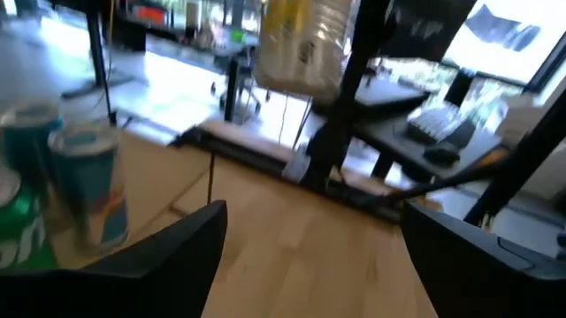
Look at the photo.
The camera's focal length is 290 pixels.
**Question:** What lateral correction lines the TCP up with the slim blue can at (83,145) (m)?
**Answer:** 0.185 metres left

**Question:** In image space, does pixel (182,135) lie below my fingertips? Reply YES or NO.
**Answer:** NO

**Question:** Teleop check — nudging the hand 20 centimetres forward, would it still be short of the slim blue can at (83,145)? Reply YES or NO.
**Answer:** NO

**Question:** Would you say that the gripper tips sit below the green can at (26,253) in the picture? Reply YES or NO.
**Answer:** NO

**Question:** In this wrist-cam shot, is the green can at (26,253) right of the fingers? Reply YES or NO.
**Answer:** NO

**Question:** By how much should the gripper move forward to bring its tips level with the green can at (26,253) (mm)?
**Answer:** 80 millimetres

